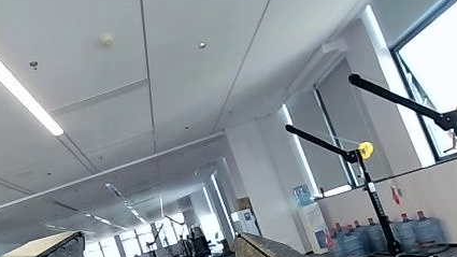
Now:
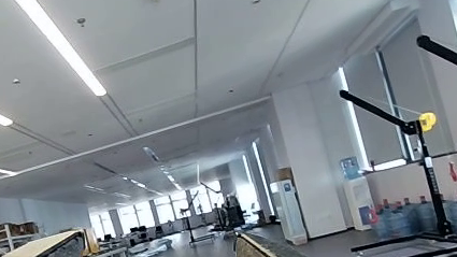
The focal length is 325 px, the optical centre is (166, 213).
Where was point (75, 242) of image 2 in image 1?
on the gripper
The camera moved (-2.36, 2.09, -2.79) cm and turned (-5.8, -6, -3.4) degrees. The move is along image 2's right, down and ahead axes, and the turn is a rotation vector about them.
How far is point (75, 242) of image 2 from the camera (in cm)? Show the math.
Same point in image 1: it moves with the camera, so can't triangulate
Depth ≈ 9.3 cm
